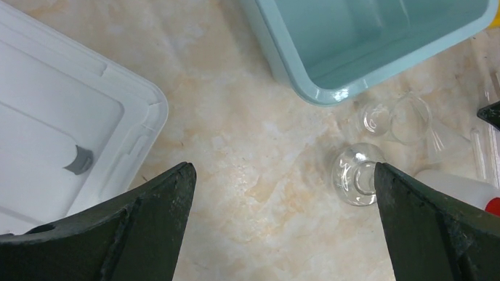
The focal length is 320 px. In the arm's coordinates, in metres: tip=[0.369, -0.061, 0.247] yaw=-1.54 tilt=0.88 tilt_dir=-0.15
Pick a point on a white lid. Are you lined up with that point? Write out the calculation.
White lid: pixel (59, 101)
Going straight down, the gripper lands at: (242, 145)
Gap right in the picture: about -0.191 m
Gap up in the picture: about 0.048 m
Picture right, in the arm's axes = (cos(yaw), sin(yaw)) = (cos(-1.54), sin(-1.54)) = (0.031, -1.000)
Picture up, in the arm's axes = (-sin(yaw), cos(yaw)) = (1.000, 0.031)
Move = gap right * picture right + gap up * picture up = -0.191 * (0.031, -1.000) + 0.048 * (1.000, 0.031) = (0.042, 0.192) m
Goal = tip + move = (0.369, -0.061) + (0.042, 0.192) = (0.411, 0.131) m
Length of the move = sqrt(0.042^2 + 0.192^2) = 0.197 m
Lined up (within 0.02 m)? 0.197 >= 0.02, so no
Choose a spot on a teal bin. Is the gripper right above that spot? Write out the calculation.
Teal bin: pixel (354, 16)
Going straight down, the gripper lands at: (242, 145)
Gap right in the picture: about 0.142 m
Gap up in the picture: about 0.165 m
Picture right, in the arm's axes = (cos(yaw), sin(yaw)) = (cos(-1.54), sin(-1.54)) = (0.031, -1.000)
Picture up, in the arm's axes = (-sin(yaw), cos(yaw)) = (1.000, 0.031)
Move = gap right * picture right + gap up * picture up = 0.142 * (0.031, -1.000) + 0.165 * (1.000, 0.031) = (0.169, -0.137) m
Goal = tip + move = (0.369, -0.061) + (0.169, -0.137) = (0.538, -0.198) m
Length of the move = sqrt(0.169^2 + (-0.137)^2) = 0.218 m
Lined up (within 0.02 m)? 0.218 >= 0.02, so no
